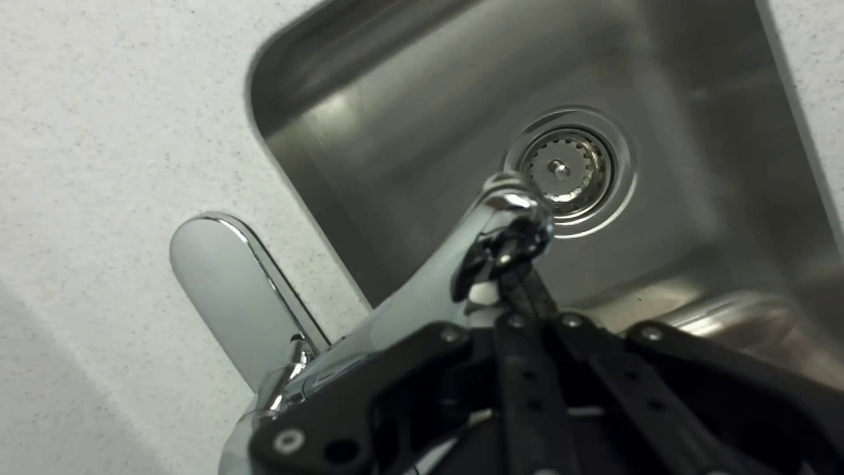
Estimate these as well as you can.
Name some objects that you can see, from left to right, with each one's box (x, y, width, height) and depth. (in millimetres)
1. stainless steel sink: [251, 0, 593, 385]; 403 mm
2. metal sink strainer: [504, 108, 132, 130]; 439 mm

